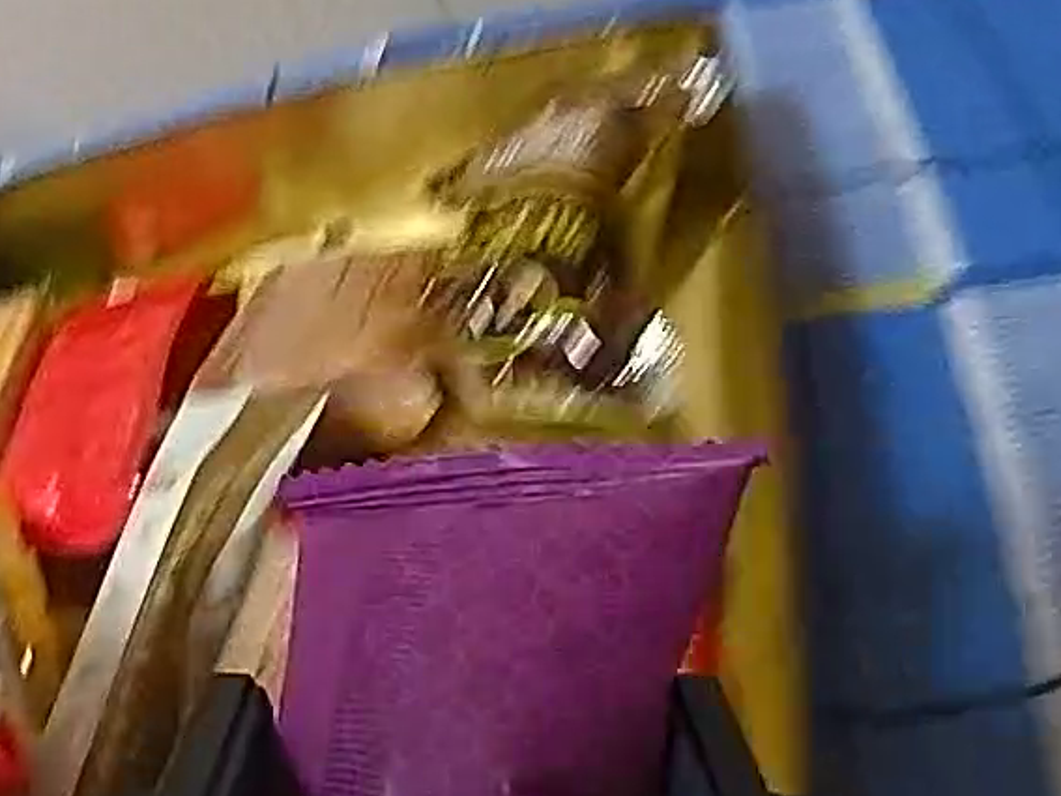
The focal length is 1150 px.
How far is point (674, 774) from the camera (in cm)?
10.4
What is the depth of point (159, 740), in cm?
21.4
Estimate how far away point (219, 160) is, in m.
0.342
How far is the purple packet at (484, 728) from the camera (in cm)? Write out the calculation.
Real span ~ 3.8 cm
Edges: (276, 707), (669, 747)
Span in pixels = sqrt((669 - 276)**2 + (747 - 707)**2) = 395 px
Distance = focal length * real span / span in pixels = 1150 * 3.8 / 395 = 11.1 cm
